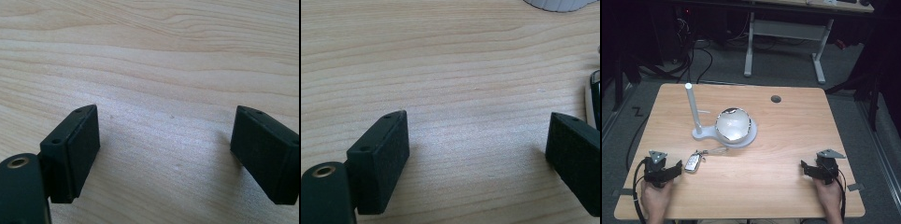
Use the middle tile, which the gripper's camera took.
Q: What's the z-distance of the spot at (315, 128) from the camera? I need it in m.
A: About 0.142 metres.
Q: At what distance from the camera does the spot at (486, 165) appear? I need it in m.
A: Somewhere near 0.136 metres.
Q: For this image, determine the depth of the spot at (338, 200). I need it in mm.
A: Roughly 52 millimetres.
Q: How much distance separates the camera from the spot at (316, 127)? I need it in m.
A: It's roughly 0.143 metres from the lens.
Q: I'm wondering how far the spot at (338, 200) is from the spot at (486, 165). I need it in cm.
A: Straight line: 9.8 centimetres.
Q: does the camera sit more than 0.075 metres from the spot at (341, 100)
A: yep
